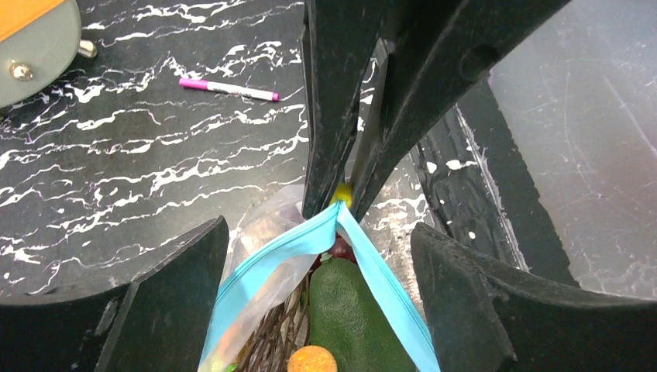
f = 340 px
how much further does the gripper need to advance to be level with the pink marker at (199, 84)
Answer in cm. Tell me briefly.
Around 32.6 cm forward.

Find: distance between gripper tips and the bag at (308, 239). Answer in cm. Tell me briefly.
Something like 2.4 cm.

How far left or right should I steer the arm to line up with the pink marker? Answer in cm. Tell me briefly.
Estimate: 17.1 cm left.

